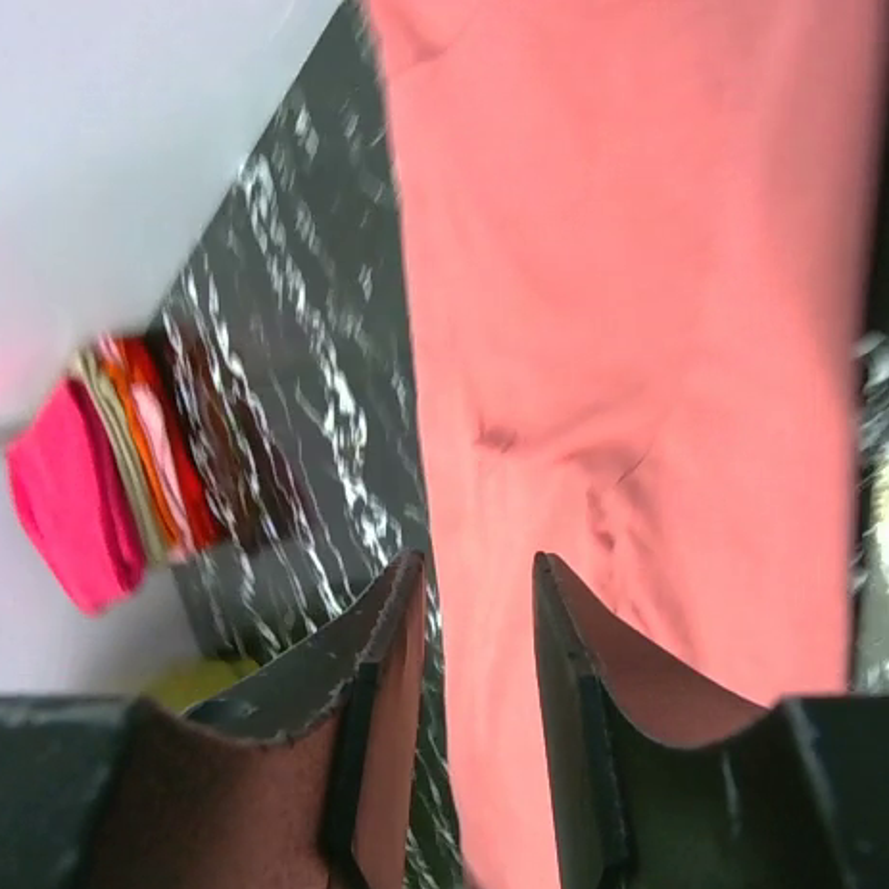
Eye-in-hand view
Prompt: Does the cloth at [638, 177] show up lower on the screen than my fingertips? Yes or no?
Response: No

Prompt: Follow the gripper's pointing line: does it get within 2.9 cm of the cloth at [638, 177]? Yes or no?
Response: No

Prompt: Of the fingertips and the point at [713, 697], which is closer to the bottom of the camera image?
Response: The point at [713, 697]

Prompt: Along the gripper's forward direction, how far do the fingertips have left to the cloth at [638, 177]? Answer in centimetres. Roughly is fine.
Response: 19

